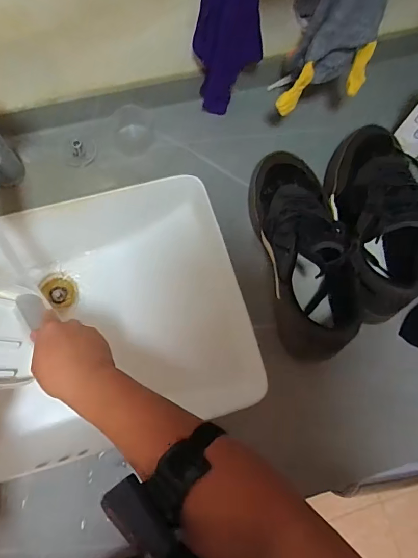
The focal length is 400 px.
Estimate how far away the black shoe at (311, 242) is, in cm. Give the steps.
Opposite edges: (278, 151), (330, 358)
Actual size parallel to the image plane ≈ 27.5 cm
Size in the image = √((330 − 278)² + (358 − 151)²) = 213 px
Depth = focal length × actual size / size in the image = 400 × 27.5 / 213 = 51.6 cm
